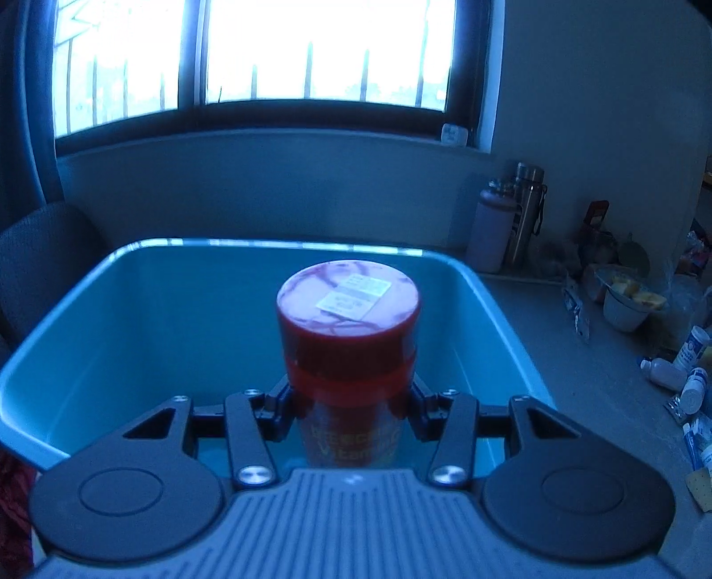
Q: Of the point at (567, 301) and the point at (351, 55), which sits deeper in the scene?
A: The point at (351, 55)
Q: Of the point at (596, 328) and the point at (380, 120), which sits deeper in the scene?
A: The point at (380, 120)
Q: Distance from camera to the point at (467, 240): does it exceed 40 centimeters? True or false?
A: True
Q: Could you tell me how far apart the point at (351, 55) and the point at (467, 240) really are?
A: 57 centimeters
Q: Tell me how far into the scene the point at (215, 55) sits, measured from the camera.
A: 68 centimeters
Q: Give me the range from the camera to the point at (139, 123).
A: 70 centimeters
